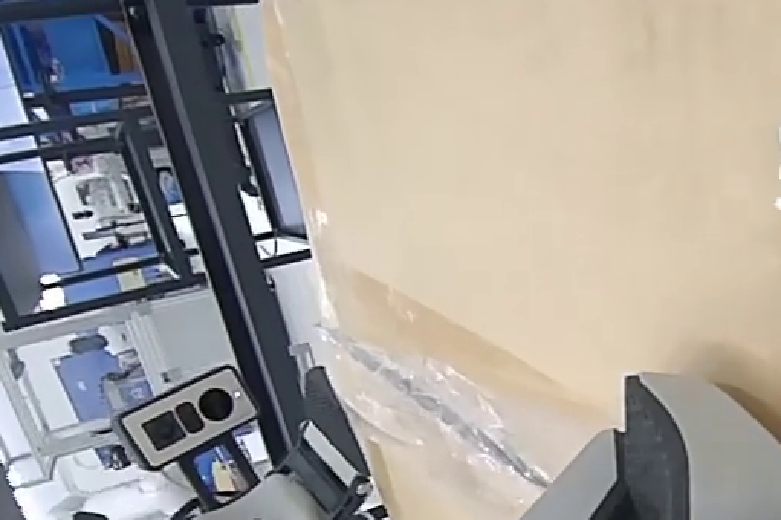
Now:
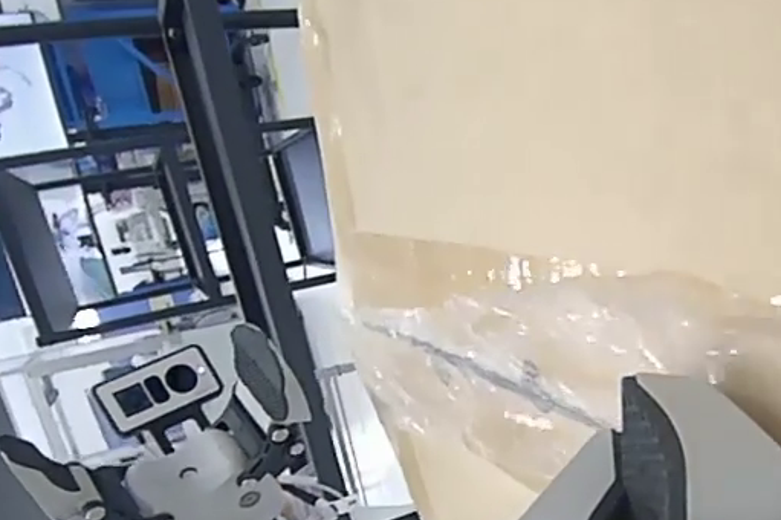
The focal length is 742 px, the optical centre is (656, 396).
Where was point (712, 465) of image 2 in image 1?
moved
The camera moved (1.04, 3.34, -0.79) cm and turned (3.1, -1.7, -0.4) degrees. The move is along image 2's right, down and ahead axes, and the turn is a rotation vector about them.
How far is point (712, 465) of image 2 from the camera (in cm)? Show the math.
Same point in image 1: it moved, so can't triangulate
Depth by eye ≈ 9.2 cm
